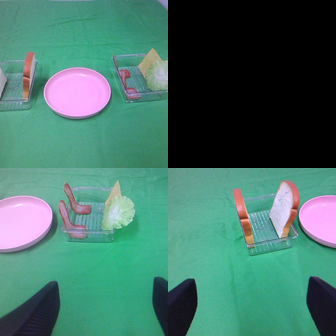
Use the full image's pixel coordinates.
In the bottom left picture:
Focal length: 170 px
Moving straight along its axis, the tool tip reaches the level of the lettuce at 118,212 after 34.4 centimeters.
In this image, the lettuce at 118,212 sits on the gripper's right.
